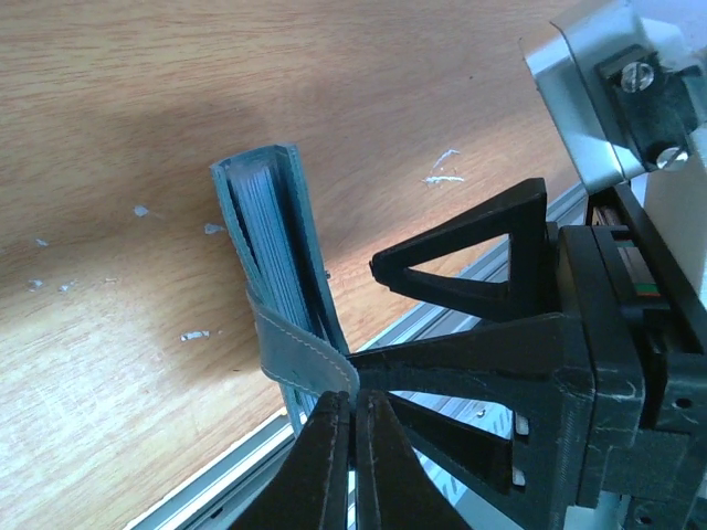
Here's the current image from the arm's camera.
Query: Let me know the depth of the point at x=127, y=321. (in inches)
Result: approx. 6.4 in
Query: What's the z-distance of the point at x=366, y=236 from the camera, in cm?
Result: approx. 24.8 cm
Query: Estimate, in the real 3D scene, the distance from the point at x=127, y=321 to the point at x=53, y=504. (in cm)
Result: approx. 6.7 cm
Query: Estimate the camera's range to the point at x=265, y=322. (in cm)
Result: approx. 13.3 cm
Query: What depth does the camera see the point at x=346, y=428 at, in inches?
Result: approx. 3.0 in
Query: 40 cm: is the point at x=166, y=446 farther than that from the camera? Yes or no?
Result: no
